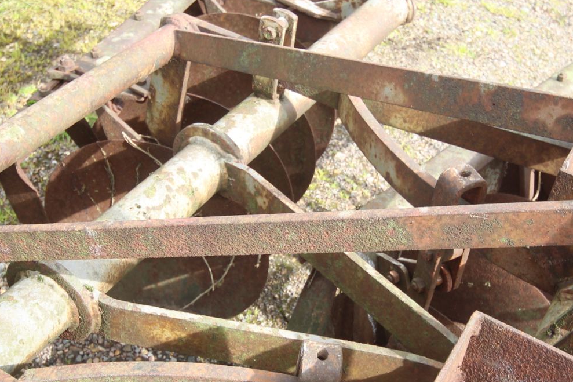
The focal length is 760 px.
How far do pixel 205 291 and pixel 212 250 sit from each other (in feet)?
4.14

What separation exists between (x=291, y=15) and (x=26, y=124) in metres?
1.02

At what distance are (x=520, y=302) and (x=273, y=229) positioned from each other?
1237mm

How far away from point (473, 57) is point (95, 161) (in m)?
2.85

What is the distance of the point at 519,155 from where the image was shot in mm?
2707

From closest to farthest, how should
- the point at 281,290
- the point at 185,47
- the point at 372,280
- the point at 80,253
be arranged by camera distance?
the point at 80,253 < the point at 372,280 < the point at 185,47 < the point at 281,290

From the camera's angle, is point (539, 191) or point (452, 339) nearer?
point (452, 339)

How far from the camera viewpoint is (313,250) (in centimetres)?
181

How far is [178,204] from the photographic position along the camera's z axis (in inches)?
93.7

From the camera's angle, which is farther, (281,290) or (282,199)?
(281,290)

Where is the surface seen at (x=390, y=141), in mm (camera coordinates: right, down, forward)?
(364, -171, 2645)

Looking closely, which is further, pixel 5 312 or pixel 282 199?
pixel 282 199

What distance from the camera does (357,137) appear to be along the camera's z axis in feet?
9.12

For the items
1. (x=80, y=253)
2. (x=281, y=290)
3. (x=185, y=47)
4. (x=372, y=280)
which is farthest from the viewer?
(x=281, y=290)

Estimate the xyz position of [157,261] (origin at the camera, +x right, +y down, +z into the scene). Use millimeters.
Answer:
(-522, 287, 3144)

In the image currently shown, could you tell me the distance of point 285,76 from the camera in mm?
2599

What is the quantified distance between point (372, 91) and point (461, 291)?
804 mm

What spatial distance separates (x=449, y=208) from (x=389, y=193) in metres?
1.26

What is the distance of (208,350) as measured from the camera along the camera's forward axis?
211cm

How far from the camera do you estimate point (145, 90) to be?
10.0 ft

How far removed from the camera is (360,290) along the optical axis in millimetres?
2288

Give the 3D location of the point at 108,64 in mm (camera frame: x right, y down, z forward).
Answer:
(-601, -428, 2621)

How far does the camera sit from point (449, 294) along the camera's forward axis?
273 cm
